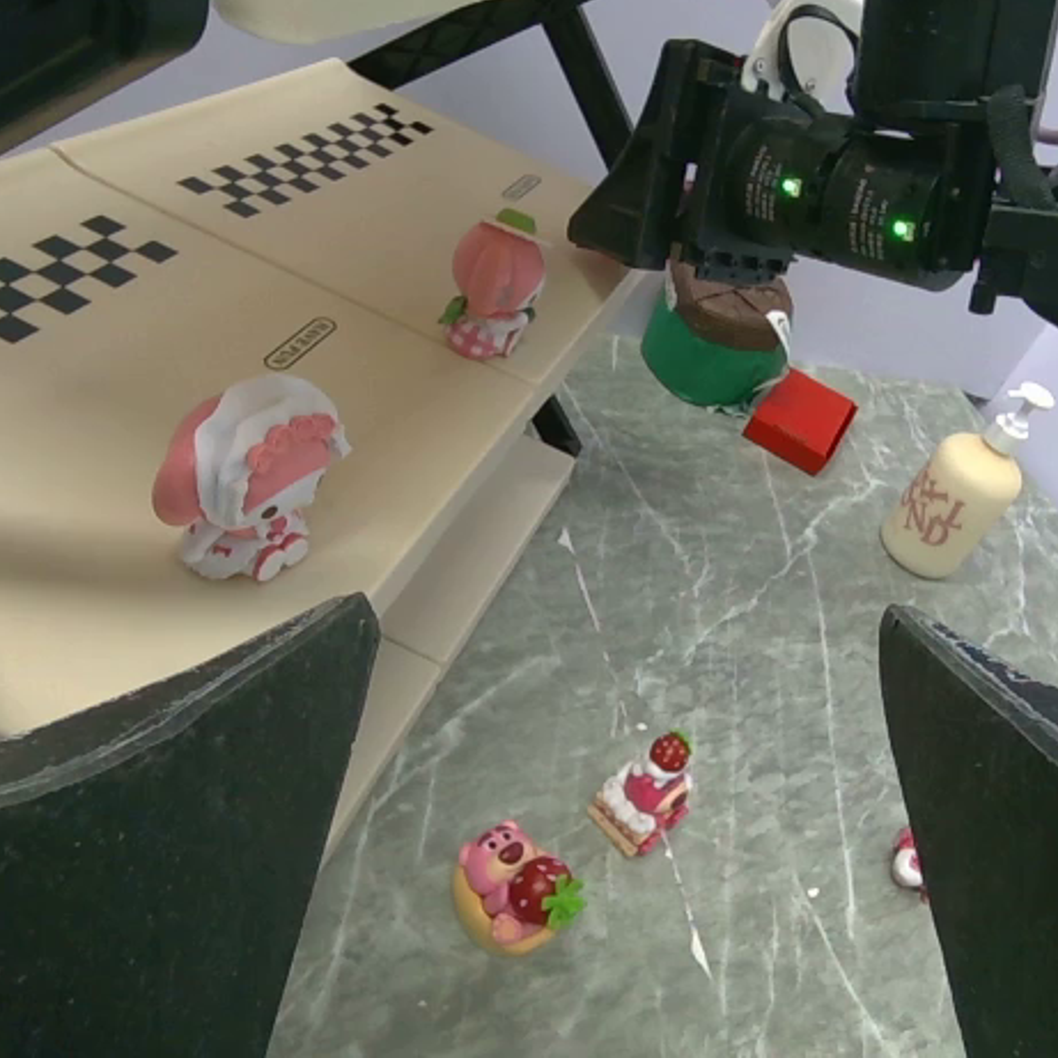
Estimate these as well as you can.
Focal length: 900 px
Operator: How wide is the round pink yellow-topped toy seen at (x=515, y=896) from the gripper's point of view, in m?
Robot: 0.062 m
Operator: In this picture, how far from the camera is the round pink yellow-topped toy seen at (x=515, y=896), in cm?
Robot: 42.5 cm
